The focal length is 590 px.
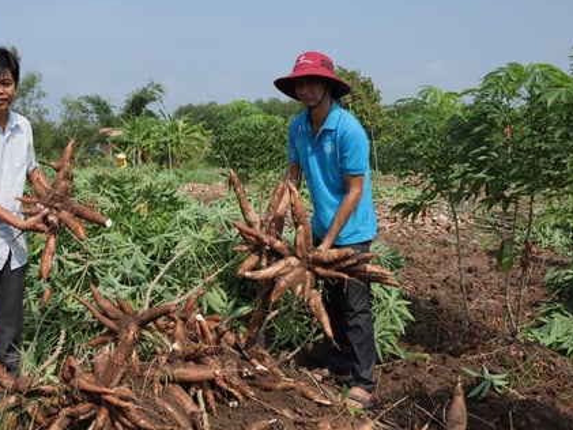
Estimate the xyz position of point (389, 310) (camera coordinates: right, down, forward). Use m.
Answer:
(0.59, 0.56, 3.51)

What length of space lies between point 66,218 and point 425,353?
2196 mm

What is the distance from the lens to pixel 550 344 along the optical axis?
373cm

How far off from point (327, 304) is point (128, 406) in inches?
51.1

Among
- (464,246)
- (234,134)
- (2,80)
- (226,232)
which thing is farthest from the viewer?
(234,134)

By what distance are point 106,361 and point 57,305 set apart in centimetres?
69

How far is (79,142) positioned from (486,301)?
126 inches

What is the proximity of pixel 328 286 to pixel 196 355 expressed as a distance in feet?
2.87

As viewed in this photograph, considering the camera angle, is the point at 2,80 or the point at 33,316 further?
the point at 33,316

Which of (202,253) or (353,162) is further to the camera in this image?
(202,253)

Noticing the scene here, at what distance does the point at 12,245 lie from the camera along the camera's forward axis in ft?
8.67

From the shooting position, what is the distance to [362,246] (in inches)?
121

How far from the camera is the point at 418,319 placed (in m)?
4.00

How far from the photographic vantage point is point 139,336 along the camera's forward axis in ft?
9.17

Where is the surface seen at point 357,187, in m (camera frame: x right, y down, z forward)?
(0.33, -0.13, 2.87)

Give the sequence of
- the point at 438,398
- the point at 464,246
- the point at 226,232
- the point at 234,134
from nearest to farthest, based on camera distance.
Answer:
the point at 438,398
the point at 226,232
the point at 464,246
the point at 234,134

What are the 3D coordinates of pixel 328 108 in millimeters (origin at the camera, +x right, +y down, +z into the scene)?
(207, -535, 2984)

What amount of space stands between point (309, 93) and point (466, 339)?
1.88m

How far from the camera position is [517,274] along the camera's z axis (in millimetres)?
5328

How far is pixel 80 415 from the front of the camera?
7.97 feet

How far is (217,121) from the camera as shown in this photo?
425 inches

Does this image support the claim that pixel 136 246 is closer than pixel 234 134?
Yes

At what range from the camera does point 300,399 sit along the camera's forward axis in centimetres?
280
